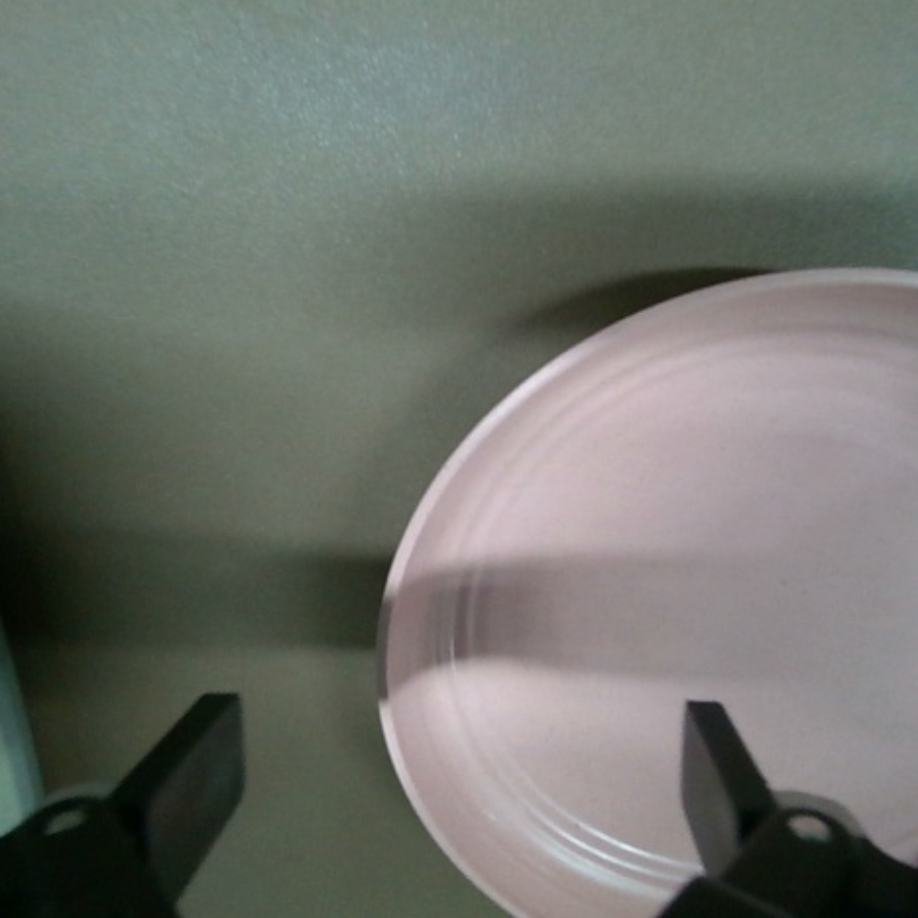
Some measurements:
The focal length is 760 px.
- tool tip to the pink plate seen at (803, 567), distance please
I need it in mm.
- Right now, the pink plate seen at (803, 567) is 96 mm from the gripper tips.
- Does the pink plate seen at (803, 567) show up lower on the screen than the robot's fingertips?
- No.
